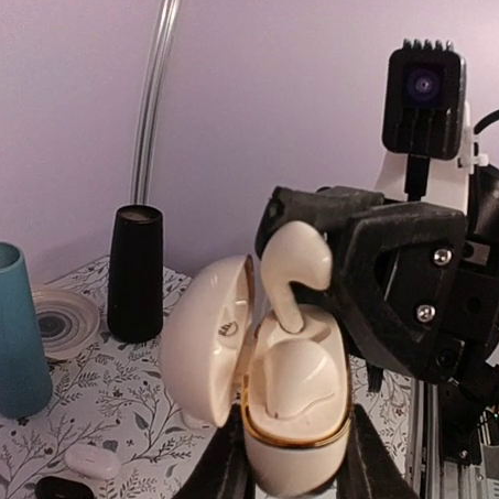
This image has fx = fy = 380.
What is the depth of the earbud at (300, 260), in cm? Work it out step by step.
Real size ≈ 2.1 cm
Endpoints: (271, 306), (319, 232)
Apparent size = √((319 − 271)² + (306 − 232)²) = 88 px
Distance = focal length × real size / apparent size = 380 × 2.1 / 88 = 9.1 cm
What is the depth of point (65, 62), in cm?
52.3
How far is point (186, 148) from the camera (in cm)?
79.1
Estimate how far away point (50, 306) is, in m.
0.556
